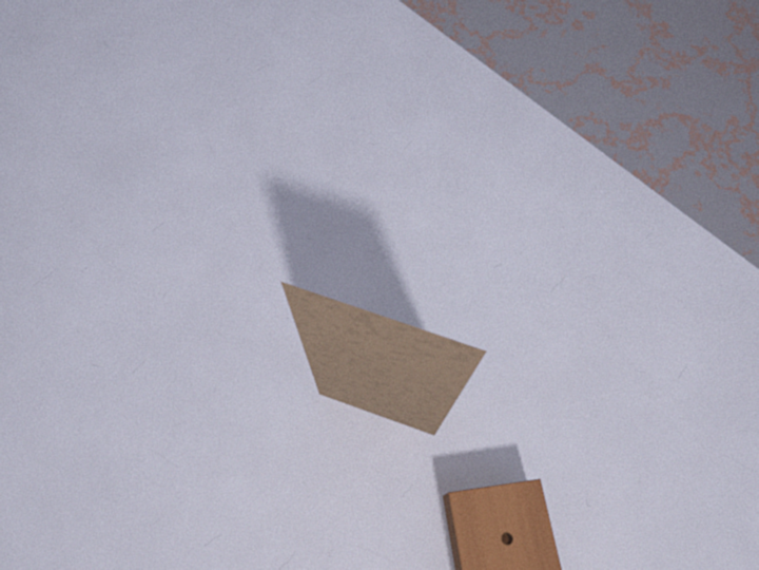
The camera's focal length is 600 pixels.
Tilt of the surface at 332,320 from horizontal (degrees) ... 90
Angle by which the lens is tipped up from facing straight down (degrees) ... 23
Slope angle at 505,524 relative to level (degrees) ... 0
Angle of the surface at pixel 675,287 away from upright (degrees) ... 90
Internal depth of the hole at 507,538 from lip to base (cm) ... 1
